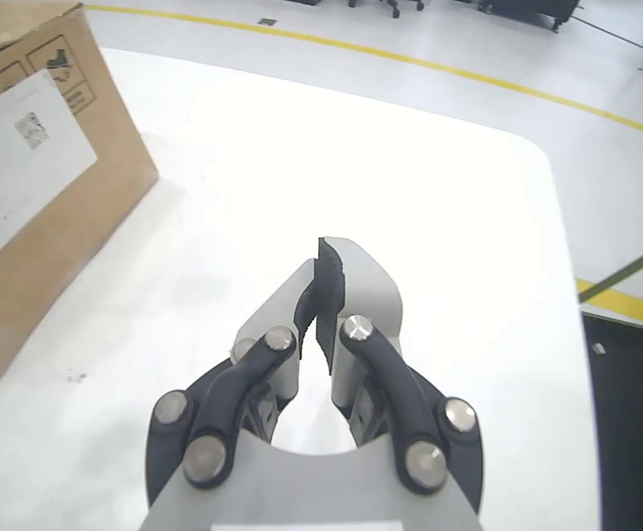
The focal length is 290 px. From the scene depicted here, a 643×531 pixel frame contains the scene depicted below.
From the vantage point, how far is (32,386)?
20.7 cm

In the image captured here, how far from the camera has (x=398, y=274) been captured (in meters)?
0.28

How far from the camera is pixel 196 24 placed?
1.93 meters

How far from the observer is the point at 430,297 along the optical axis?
267 millimetres

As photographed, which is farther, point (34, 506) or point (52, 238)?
point (52, 238)

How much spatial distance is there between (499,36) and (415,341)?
3034 millimetres

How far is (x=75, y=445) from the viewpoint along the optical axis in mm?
190

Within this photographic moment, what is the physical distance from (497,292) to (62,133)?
0.39 meters

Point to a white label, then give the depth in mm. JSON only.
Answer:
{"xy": [5, 170], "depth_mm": 180}

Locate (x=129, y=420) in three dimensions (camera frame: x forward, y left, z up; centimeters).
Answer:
(20.2, 13.7, -11.0)

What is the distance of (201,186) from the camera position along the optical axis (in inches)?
12.66

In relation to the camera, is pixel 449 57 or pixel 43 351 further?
pixel 449 57

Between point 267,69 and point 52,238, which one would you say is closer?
point 52,238

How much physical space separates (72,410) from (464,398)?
0.953 feet

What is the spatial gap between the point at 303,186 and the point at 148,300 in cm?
19.1

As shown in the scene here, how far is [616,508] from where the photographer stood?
0.57 metres

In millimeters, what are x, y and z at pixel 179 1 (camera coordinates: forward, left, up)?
(2146, 1117, 2061)

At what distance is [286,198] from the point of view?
319mm
